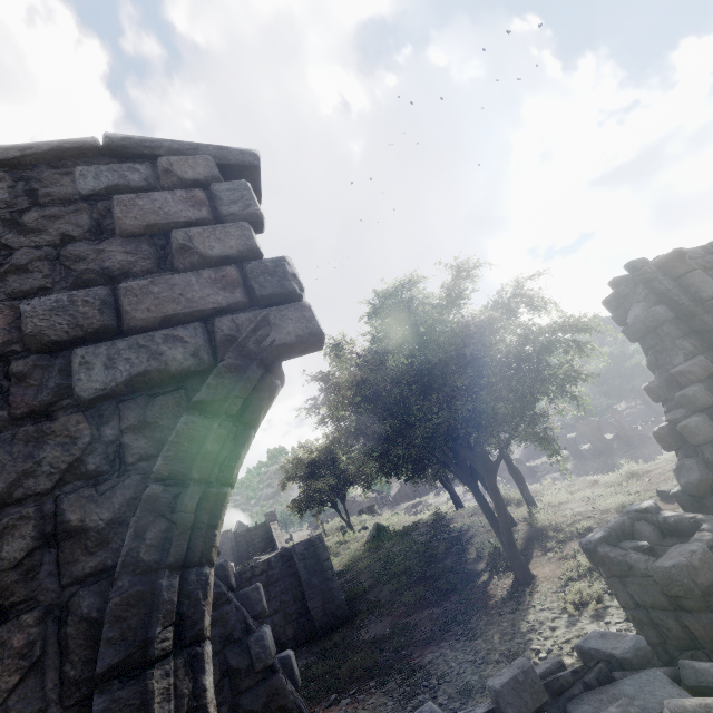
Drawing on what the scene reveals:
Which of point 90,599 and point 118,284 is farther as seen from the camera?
point 118,284

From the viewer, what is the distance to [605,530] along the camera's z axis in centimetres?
569

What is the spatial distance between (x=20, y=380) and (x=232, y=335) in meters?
1.07

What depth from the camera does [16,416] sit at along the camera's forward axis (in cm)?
177

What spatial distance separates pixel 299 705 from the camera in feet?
12.2

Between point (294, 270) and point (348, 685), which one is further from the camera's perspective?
point (348, 685)

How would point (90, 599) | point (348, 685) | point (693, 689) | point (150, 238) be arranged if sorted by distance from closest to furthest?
point (90, 599) < point (150, 238) < point (693, 689) < point (348, 685)

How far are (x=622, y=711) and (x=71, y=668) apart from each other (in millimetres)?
4539

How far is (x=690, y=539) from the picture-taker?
492 centimetres

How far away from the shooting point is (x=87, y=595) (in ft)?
4.78

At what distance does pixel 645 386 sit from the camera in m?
7.12

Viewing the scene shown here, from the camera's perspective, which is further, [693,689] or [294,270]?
[693,689]

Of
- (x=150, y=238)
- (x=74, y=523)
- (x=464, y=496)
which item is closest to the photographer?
(x=74, y=523)

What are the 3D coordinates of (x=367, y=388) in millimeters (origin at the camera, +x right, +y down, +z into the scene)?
(313, 939, 10547)

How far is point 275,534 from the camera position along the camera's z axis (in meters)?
35.1

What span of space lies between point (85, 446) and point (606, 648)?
5.97 meters

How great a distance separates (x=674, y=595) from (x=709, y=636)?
477mm

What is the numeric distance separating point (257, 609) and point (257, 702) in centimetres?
82

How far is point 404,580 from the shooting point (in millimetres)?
14156

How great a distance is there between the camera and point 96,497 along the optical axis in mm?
1641

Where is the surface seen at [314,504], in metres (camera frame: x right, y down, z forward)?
(-3.66, 12.93, 31.23)

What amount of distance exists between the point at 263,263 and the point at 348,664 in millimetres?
11213

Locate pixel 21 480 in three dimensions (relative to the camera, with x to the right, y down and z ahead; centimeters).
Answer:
(-153, 57, 163)
